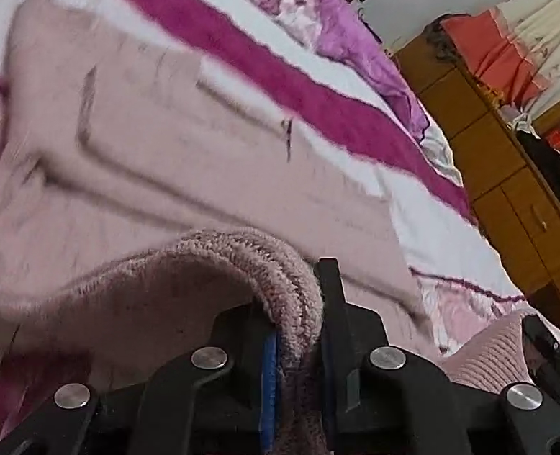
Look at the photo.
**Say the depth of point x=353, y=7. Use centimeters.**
About 207.1 cm from the camera.

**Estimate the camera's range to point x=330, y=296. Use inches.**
Somewhere near 4.0 in.

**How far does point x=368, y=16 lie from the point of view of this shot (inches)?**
89.5 in or so.

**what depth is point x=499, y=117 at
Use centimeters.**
197.0 cm, roughly.

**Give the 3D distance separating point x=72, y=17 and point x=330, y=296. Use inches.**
Somewhere around 12.9 in.

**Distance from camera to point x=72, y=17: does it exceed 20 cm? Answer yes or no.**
Yes

